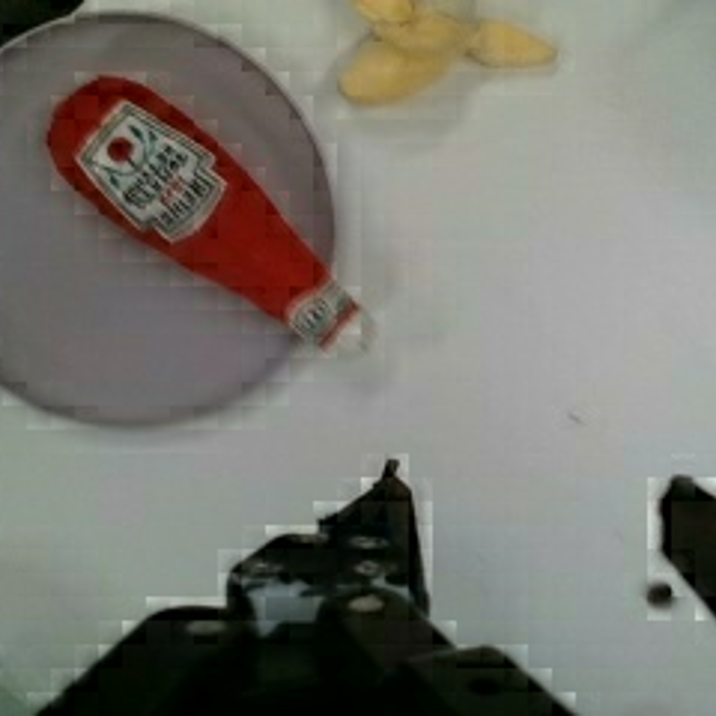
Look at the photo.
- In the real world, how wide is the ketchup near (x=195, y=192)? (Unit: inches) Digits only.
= 2.4
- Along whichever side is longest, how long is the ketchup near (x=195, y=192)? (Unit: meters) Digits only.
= 0.203
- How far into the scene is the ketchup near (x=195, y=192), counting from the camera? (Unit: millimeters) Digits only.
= 484
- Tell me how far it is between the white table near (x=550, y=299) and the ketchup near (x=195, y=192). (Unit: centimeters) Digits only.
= 22.0
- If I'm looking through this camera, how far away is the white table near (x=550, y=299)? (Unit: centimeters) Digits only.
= 55.6
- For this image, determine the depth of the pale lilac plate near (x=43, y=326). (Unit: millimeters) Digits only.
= 512
